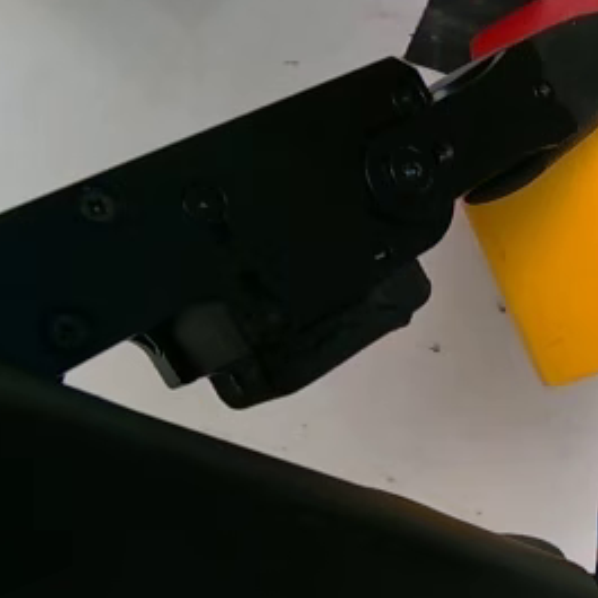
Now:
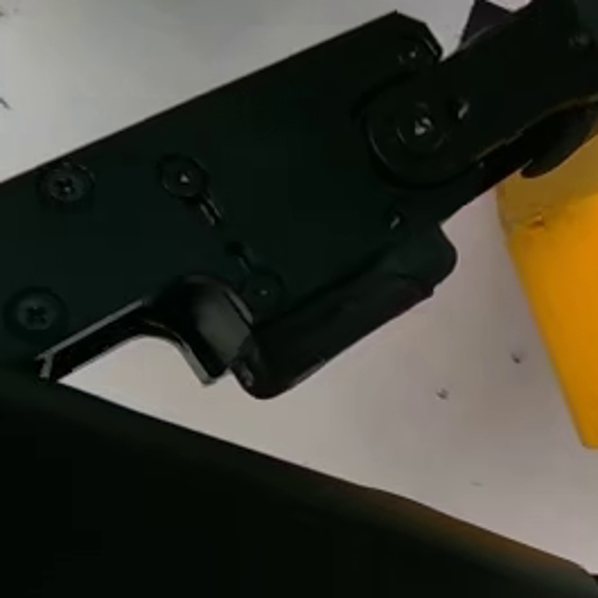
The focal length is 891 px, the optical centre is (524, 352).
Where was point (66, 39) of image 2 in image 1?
[34, 12]
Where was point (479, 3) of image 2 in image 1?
out of view
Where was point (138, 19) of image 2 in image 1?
out of view
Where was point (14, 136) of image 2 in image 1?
out of view
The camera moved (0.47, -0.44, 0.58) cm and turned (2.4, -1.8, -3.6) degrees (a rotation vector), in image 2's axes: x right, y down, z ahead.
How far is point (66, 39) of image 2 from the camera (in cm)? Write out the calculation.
Same point in image 1: (34, 12)
Lens distortion: too large to triangulate
Estimated depth ~ 21.8 cm
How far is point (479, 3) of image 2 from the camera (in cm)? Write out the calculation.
Same point in image 1: out of view, so can't triangulate
Estimated depth ~ 21.6 cm
